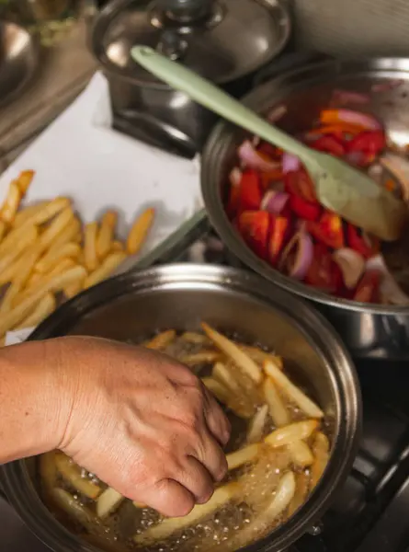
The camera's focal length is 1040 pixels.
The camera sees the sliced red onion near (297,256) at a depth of 0.85 m.
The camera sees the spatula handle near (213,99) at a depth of 0.83 m.
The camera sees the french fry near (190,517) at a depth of 0.71 m.
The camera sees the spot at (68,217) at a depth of 0.91 m.
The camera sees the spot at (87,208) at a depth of 0.95 m.
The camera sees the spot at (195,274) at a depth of 0.81 m.
